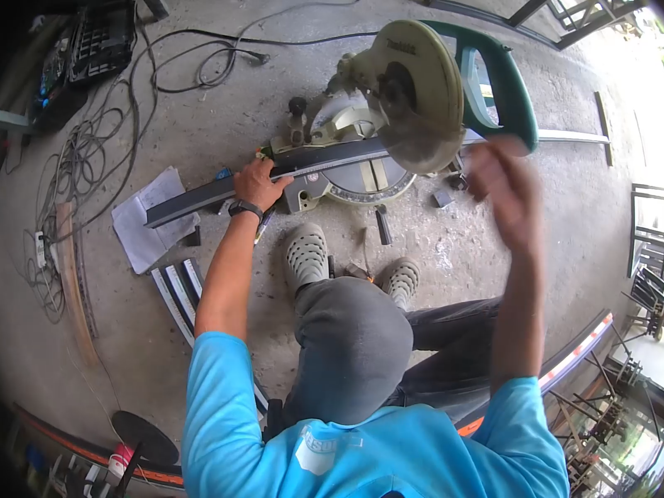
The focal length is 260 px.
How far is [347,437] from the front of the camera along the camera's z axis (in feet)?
0.789

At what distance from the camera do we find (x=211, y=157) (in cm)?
62.3

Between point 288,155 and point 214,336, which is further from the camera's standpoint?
point 288,155

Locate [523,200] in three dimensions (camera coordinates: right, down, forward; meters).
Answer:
(0.180, -0.047, 0.188)

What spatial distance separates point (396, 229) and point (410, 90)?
473 mm

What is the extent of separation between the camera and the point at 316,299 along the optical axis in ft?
0.971

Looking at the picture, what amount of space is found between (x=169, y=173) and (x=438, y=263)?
866 mm

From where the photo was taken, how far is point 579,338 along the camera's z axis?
1.135m

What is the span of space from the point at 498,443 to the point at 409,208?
658mm

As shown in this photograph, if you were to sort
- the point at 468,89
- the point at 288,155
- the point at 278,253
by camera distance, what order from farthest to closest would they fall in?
the point at 278,253 → the point at 288,155 → the point at 468,89

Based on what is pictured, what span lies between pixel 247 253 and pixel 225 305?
0.115 m

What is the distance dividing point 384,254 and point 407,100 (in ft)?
1.608

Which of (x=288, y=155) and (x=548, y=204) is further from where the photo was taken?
(x=548, y=204)

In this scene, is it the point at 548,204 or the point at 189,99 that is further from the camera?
the point at 548,204

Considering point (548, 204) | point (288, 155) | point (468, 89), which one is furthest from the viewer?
point (548, 204)

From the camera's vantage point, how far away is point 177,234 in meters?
0.620

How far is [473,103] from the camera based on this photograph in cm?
28.7

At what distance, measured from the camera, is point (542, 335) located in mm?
244

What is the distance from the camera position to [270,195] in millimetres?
509

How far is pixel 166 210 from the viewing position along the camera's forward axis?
0.506 meters

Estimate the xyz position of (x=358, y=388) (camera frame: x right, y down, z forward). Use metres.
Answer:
(0.026, 0.147, 0.239)

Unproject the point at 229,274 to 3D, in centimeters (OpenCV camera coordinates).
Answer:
(-16.1, 4.0, 38.0)

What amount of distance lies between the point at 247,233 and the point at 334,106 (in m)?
0.388
